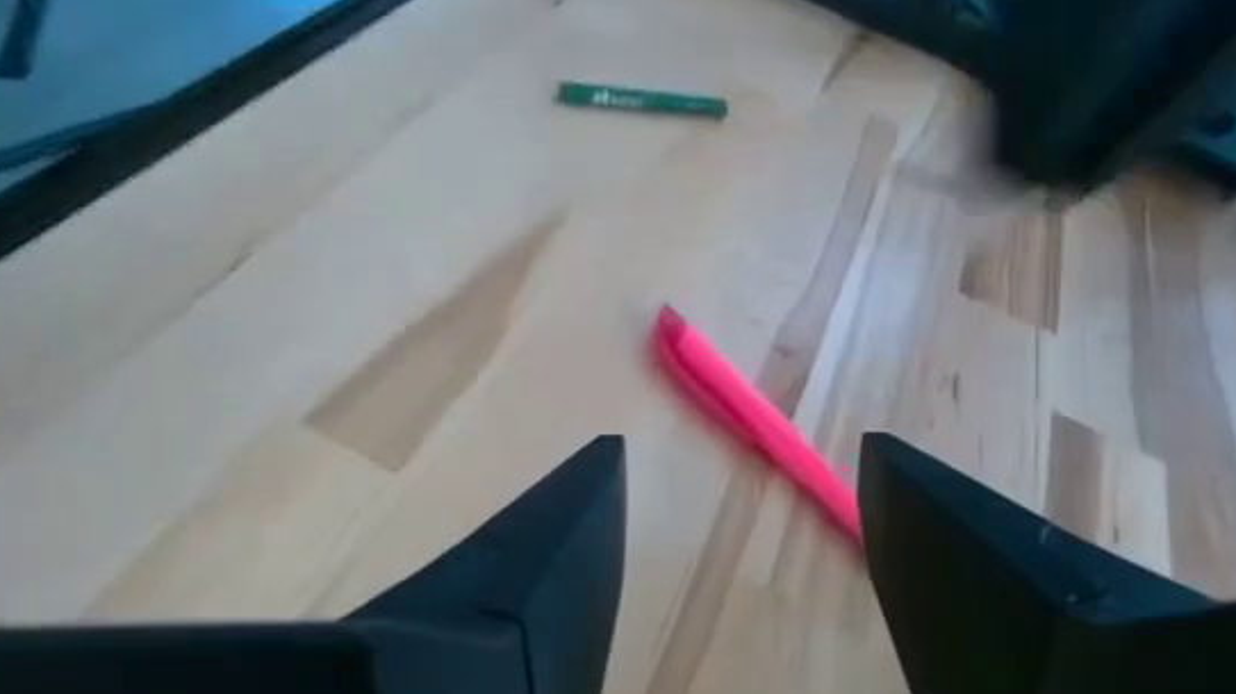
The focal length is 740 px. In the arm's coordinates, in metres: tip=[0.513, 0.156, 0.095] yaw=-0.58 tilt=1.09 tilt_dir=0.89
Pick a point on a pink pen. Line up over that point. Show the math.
Pink pen: pixel (702, 372)
Going straight down, the gripper lands at: (636, 671)
Error right in the picture ~ 0.016 m
Error up in the picture ~ 0.088 m
Picture right, in the arm's axes = (cos(yaw), sin(yaw)) = (cos(-0.58), sin(-0.58)) = (0.836, -0.548)
Picture up, in the arm's axes = (-sin(yaw), cos(yaw)) = (0.548, 0.836)
Move = error right * picture right + error up * picture up = 0.016 * (0.836, -0.548) + 0.088 * (0.548, 0.836) = (0.062, 0.065) m
New position = tip + move = (0.513, 0.156) + (0.062, 0.065) = (0.575, 0.221) m
Distance to move = sqrt(0.062**2 + 0.065**2) = 0.090 m
Lined up before the move (within 0.02 m)? 0.090 >= 0.02, so no
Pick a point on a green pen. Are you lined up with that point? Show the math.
Green pen: pixel (577, 94)
Going straight down, the gripper lands at: (636, 671)
Error right in the picture ~ -0.037 m
Error up in the picture ~ 0.227 m
Picture right, in the arm's axes = (cos(yaw), sin(yaw)) = (cos(-0.58), sin(-0.58)) = (0.836, -0.548)
Picture up, in the arm's axes = (-sin(yaw), cos(yaw)) = (0.548, 0.836)
Move = error right * picture right + error up * picture up = -0.037 * (0.836, -0.548) + 0.227 * (0.548, 0.836) = (0.093, 0.210) m
New position = tip + move = (0.513, 0.156) + (0.093, 0.210) = (0.606, 0.366) m
Distance to move = sqrt(0.093**2 + 0.210**2) = 0.230 m
Lined up (within 0.02 m)? 0.230 >= 0.02, so no
